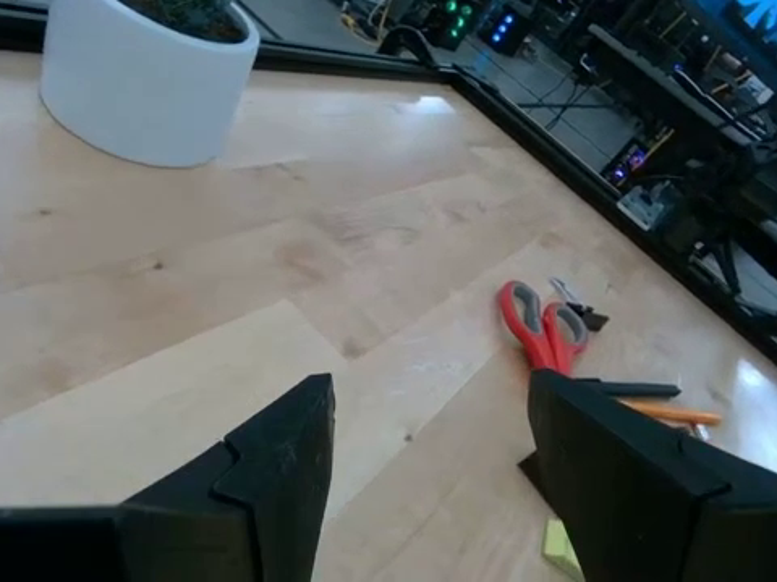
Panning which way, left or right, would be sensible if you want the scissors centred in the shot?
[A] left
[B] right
[B]

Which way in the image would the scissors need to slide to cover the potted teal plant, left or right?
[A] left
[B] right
[A]

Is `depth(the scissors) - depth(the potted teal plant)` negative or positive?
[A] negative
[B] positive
[B]

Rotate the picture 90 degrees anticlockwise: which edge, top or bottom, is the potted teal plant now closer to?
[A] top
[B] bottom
[B]

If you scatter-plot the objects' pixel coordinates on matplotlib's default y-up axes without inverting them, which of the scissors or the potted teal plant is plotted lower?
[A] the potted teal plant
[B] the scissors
[A]

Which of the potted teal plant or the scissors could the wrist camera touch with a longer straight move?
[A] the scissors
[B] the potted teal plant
[A]

